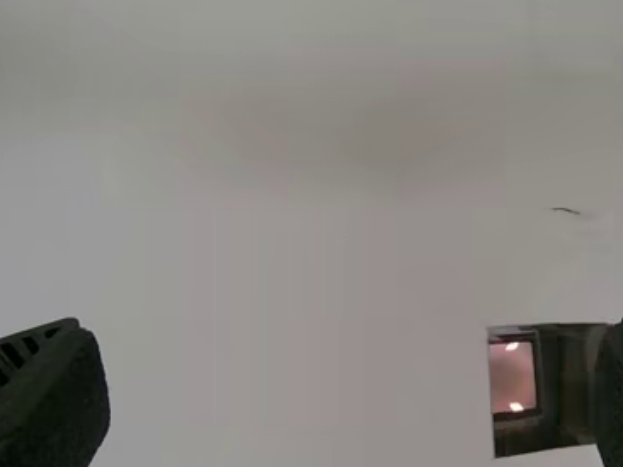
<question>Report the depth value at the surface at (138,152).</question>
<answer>280 mm</answer>
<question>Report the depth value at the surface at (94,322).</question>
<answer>266 mm</answer>
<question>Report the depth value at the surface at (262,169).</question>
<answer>291 mm</answer>
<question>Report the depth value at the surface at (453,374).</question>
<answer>297 mm</answer>
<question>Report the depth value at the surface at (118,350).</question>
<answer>266 mm</answer>
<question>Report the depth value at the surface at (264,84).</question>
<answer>297 mm</answer>
